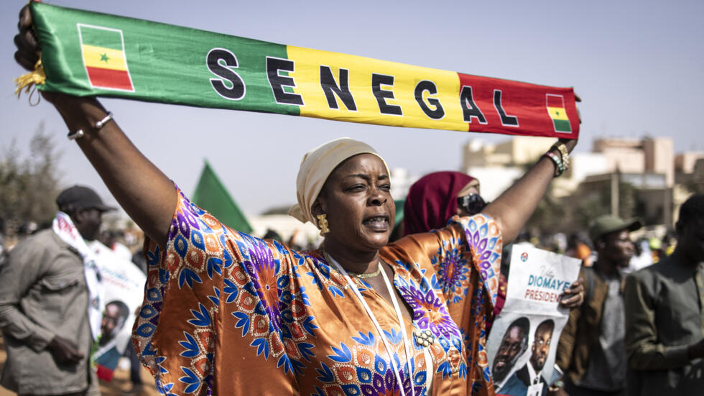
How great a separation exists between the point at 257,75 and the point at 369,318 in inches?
39.3

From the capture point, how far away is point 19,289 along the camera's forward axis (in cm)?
399

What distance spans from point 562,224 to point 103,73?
47.5m

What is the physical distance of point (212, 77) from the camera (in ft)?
6.50

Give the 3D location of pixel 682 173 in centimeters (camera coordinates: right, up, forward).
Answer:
(3384, 250, 5788)

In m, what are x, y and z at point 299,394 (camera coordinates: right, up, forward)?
(-0.19, -0.71, 2.05)

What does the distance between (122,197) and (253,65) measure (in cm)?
73

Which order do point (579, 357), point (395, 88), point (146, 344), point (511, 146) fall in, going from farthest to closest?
point (511, 146) → point (579, 357) → point (395, 88) → point (146, 344)

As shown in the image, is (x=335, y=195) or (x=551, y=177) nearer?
(x=335, y=195)

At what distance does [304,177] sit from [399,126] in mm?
477

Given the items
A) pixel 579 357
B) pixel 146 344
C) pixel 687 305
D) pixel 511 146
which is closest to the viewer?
pixel 146 344

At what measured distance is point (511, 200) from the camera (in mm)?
2787

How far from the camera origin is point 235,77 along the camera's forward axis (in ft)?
6.70

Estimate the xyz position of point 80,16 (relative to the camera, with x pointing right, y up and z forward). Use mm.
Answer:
(-806, 540, 1683)

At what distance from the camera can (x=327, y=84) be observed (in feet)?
7.47

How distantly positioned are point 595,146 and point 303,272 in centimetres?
7704

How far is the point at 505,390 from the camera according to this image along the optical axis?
2.94 m

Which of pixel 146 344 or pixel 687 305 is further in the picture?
pixel 687 305

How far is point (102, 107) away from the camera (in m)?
1.68

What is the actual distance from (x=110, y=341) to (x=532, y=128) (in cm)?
386

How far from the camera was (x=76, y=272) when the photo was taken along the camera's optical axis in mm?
4273

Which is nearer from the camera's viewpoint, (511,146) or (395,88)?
(395,88)

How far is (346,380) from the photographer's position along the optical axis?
1.97 meters
